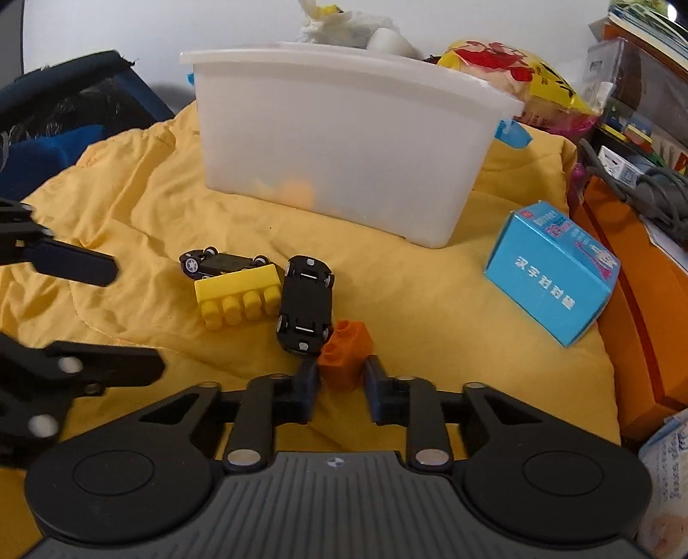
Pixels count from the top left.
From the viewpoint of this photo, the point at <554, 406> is 154 millimetres away.
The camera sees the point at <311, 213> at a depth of 262 millimetres.
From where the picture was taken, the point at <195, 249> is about 214 millimetres away.
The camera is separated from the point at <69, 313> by 156 millimetres.
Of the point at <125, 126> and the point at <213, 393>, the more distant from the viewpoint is the point at <125, 126>.
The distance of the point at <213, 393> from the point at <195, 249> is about 159 millimetres.
